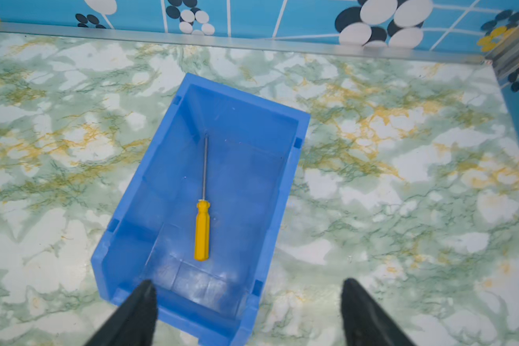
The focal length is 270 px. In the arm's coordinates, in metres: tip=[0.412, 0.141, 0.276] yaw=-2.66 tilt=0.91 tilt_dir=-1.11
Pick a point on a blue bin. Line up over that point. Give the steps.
Blue bin: at (209, 293)
Where the gripper would land: (230, 286)
Error right in the picture ≈ -0.026 m
Error up in the picture ≈ -0.008 m
Picture right, in the arm's axes = (cos(yaw), sin(yaw)) = (cos(-2.66), sin(-2.66)) = (-0.886, -0.463)
Picture up, in the arm's axes = (-sin(yaw), cos(yaw)) = (0.463, -0.886)
Move = error right × picture right + error up × picture up = -0.026 × (-0.886, -0.463) + (-0.008) × (0.463, -0.886) = (0.019, 0.019) m
New position = tip + move = (0.412, 0.141) + (0.019, 0.019) = (0.431, 0.160) m
Distance to move = √(0.019² + 0.019²) = 0.027 m
Lined up already (within 0.02 m)? 0.027 ≥ 0.02, so no
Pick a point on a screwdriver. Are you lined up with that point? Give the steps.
Screwdriver: at (204, 219)
Where the gripper would land: (230, 286)
Error right in the picture ≈ -0.034 m
Error up in the picture ≈ 0.072 m
Picture right, in the arm's axes = (cos(yaw), sin(yaw)) = (cos(-2.66), sin(-2.66)) = (-0.886, -0.463)
Picture up, in the arm's axes = (-sin(yaw), cos(yaw)) = (0.463, -0.886)
Move = error right × picture right + error up × picture up = -0.034 × (-0.886, -0.463) + 0.072 × (0.463, -0.886) = (0.063, -0.048) m
New position = tip + move = (0.412, 0.141) + (0.063, -0.048) = (0.475, 0.093) m
Distance to move = √(0.063² + (-0.048)²) = 0.079 m
Lined up (within 0.02 m)? 0.079 ≥ 0.02, so no
